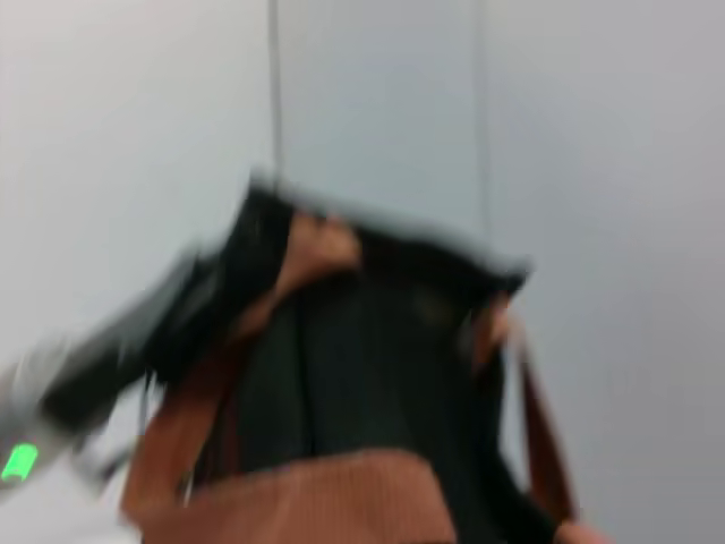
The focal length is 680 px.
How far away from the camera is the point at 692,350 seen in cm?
60.3

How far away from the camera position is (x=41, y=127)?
2.662 ft

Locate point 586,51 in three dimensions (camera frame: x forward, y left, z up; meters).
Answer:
(0.638, -0.199, 0.205)

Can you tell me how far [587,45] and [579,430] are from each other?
14.30 inches

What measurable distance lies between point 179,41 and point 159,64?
0.044 metres

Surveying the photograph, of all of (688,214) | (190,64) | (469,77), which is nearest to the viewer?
(688,214)

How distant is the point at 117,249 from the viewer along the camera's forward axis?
2.839ft

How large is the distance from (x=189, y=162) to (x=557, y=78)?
49.5 cm

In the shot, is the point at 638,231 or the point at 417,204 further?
the point at 417,204

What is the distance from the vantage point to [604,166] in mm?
635

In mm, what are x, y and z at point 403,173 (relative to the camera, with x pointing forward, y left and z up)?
(818, -40, 119)

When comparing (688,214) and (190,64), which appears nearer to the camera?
(688,214)

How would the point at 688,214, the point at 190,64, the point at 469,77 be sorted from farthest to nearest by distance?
1. the point at 190,64
2. the point at 469,77
3. the point at 688,214

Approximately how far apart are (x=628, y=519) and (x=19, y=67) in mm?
809

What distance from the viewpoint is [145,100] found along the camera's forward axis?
88.3cm

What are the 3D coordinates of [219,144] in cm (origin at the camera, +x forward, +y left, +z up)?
(94.2, 20.7, 17.7)

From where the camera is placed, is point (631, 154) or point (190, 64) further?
point (190, 64)

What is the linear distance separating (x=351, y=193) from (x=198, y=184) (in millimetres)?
211

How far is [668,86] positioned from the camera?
0.590 metres

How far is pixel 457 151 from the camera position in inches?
29.66

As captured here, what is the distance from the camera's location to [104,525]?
2.742ft

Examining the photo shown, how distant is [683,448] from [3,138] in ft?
2.560

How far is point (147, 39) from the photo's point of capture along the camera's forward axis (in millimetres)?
882
